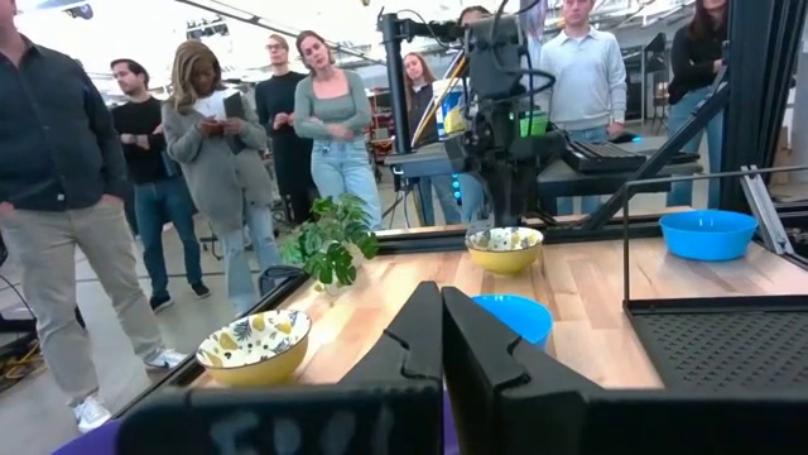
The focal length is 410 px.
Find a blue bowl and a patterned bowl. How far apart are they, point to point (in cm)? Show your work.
Blue bowl: pixel (708, 234), depth ≈ 64.8 cm
Patterned bowl: pixel (245, 365), depth ≈ 41.4 cm
Gap in the image plane ≈ 66.0 cm
Depth gap = 64.8 - 41.4 = 23.4 cm
Total distance = sqrt(gap in the image plane^2 + depth gap^2) = sqrt(66.0^2 + 23.4^2) = 70.0 cm
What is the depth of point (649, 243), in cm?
76.9
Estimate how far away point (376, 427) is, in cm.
3.6
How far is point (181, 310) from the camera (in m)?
2.685
